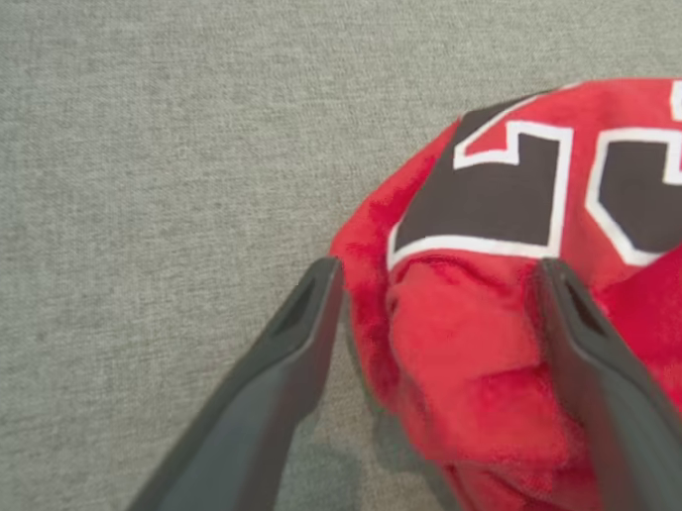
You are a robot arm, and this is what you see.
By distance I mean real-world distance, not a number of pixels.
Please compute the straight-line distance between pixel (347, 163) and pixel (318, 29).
In the real scene, pixel (347, 163) and pixel (318, 29) are separated by 0.057 m, point to point.

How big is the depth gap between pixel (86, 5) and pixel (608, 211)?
The difference in camera distance, pixel (86, 5) minus pixel (608, 211), is 0.081 m.

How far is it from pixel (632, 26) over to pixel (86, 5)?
In the real scene, pixel (632, 26) and pixel (86, 5) are separated by 0.210 m, point to point.

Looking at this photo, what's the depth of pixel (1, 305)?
Measured from the camera, pixel (1, 305) is 0.130 m away.

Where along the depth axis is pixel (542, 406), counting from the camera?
The picture puts pixel (542, 406) at a depth of 0.082 m.

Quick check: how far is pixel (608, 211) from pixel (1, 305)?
Pixel (608, 211) and pixel (1, 305) sit about 0.143 m from each other.

